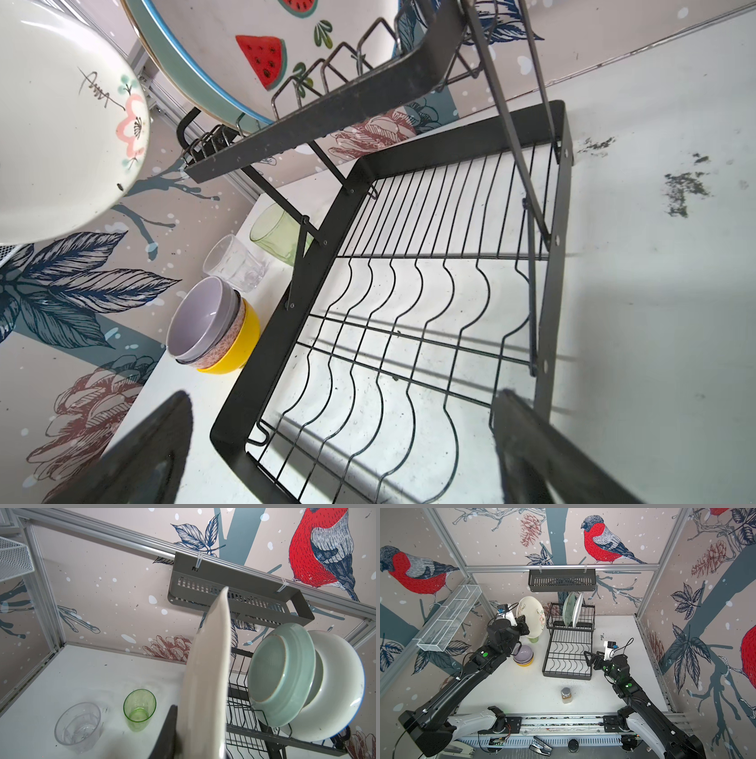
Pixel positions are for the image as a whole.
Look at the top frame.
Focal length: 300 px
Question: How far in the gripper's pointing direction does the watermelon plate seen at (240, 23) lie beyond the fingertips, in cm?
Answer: 15.5 centimeters

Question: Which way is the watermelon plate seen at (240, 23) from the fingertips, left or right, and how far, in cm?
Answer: 6.0 centimeters left

